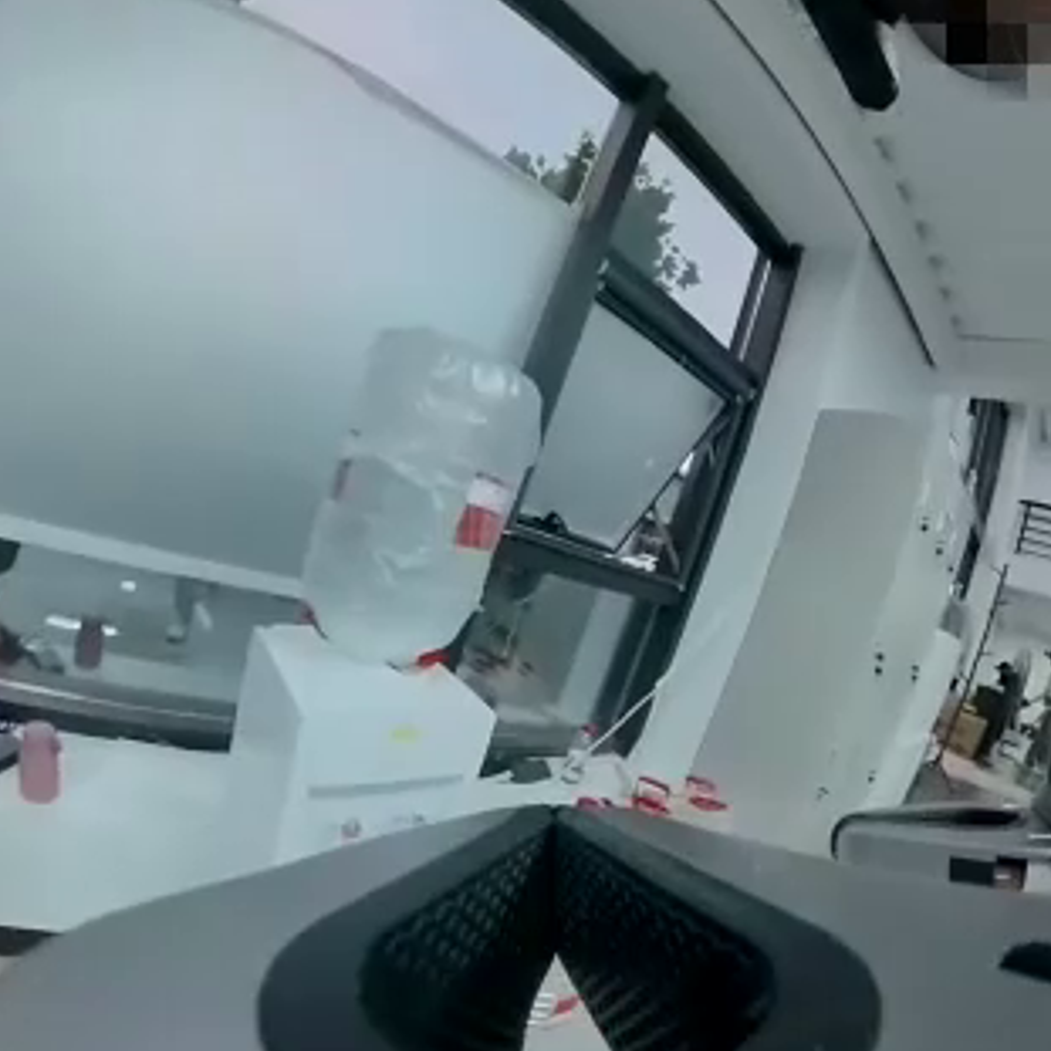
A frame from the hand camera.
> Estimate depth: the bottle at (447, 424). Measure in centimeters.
63.1
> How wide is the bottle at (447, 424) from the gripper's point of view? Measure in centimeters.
23.6
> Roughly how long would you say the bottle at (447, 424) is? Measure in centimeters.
44.0
